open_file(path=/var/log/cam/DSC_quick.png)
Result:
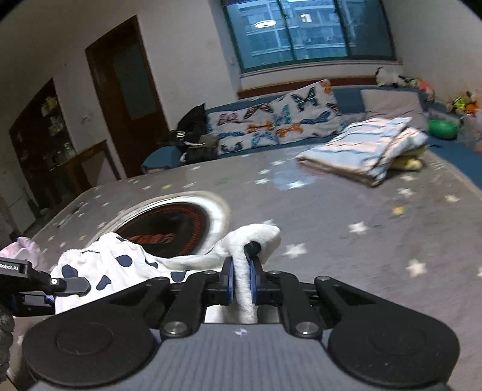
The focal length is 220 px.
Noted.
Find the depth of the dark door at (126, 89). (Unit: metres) 2.31 m.
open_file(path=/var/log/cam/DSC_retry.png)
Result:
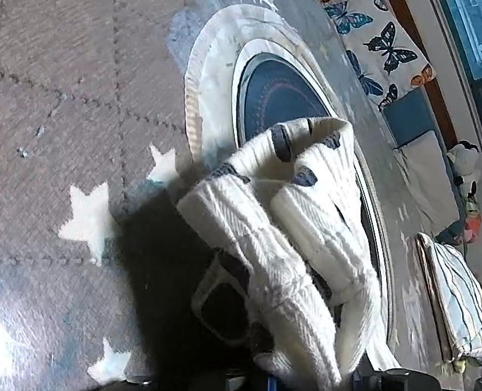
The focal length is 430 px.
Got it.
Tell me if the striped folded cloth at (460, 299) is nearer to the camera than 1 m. Yep.
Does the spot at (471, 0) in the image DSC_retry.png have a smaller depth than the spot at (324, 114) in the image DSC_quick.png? Nope.
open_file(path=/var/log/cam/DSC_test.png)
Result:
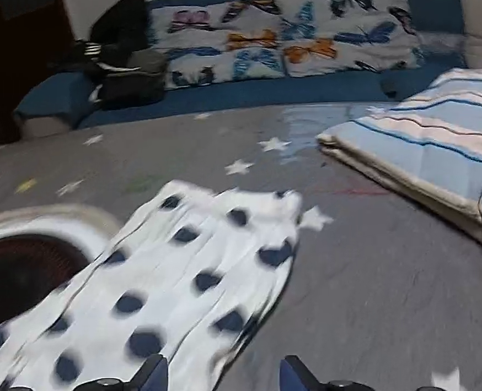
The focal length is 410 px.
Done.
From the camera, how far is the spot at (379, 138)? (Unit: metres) 0.35 m.
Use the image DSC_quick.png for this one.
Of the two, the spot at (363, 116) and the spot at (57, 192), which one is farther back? The spot at (57, 192).
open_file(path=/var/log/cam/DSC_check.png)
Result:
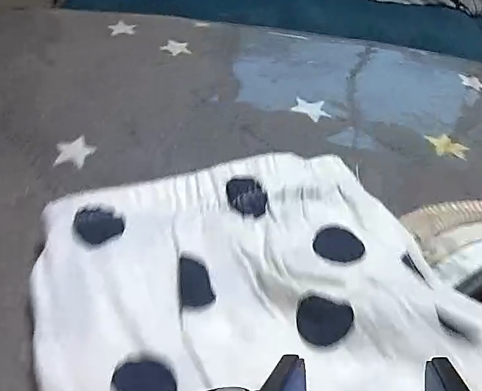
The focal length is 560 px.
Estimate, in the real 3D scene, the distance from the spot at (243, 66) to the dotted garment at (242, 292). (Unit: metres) 0.21 m.
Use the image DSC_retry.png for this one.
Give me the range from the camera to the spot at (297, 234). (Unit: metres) 0.12 m.
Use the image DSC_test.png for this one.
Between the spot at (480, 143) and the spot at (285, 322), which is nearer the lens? The spot at (285, 322).
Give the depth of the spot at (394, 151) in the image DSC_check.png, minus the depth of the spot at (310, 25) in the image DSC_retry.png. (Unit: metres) -0.12 m.
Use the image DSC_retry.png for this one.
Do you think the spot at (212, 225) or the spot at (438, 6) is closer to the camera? The spot at (212, 225).
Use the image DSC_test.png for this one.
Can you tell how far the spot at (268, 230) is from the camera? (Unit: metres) 0.29 m.
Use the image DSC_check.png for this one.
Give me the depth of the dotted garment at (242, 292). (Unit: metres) 0.20 m.
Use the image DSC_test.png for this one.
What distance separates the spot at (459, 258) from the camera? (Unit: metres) 0.25 m.
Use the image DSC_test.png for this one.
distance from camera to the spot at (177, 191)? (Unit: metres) 0.34 m.
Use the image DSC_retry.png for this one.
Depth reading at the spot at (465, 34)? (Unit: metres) 2.53 m.
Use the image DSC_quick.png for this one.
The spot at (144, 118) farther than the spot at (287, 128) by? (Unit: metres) 0.71 m.
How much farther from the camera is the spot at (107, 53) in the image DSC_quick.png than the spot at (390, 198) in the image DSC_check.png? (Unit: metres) 1.73 m.
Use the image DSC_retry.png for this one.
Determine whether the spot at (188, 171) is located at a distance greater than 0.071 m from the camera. Yep.
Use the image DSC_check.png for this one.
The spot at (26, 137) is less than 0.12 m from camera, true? Nope.
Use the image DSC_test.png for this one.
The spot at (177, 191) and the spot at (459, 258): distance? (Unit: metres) 0.22 m.
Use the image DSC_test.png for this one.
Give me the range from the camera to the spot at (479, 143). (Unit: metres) 0.28 m.
